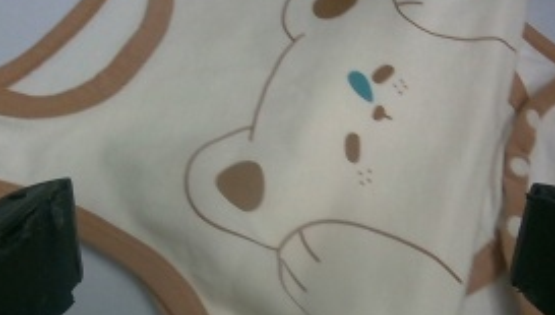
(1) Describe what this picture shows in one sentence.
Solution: A cream-coloured fabric item with brown trim and a printed cartoon bear lies on a pale surface, with dark gripper fingers at the left and right edges.
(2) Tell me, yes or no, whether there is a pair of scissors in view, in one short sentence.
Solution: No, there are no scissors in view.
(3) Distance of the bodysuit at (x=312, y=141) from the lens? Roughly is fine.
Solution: roughly 8 inches
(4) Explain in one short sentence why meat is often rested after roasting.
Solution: Resting lets the juices settle, so less of them run out when the meat is cut.
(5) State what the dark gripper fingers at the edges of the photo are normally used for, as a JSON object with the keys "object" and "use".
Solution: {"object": "gripper fingers", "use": "grasping and holding objects"}
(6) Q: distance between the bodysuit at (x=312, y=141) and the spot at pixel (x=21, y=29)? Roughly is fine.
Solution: roughly 6 inches
